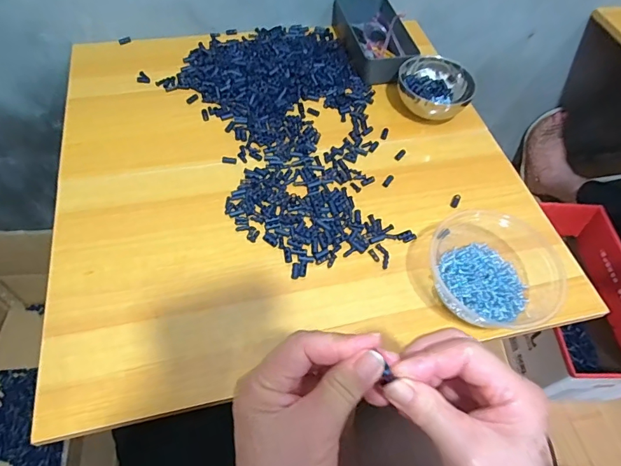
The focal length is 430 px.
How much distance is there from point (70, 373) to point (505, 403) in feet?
1.218

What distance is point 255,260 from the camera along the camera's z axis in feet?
1.584

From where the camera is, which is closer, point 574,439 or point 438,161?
point 438,161

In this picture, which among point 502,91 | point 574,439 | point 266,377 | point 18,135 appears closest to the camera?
point 266,377

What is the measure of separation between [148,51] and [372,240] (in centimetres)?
47.6

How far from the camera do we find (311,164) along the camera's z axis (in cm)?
56.6

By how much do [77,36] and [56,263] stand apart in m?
0.400

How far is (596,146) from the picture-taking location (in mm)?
1279

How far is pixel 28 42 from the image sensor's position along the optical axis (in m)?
0.645

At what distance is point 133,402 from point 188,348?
6.6 centimetres

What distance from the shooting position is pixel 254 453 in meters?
0.234

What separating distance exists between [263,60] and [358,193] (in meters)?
0.274

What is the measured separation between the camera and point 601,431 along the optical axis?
874 mm

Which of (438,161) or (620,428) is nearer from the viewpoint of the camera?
(438,161)

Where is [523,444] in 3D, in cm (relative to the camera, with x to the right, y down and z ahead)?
(12.1, 12.0, 24.3)

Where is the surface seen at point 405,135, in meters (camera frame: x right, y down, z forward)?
(0.137, -0.140, 0.611)

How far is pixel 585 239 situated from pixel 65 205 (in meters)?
1.020

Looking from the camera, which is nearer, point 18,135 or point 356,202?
point 356,202

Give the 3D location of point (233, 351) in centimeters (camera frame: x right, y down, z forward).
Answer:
(-7.8, 11.8, 42.7)

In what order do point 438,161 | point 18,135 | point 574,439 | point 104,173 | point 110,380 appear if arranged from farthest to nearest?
point 574,439
point 18,135
point 438,161
point 104,173
point 110,380

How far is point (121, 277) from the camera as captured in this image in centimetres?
46.0

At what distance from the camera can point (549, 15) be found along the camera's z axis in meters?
0.851

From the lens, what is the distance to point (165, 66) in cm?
65.6
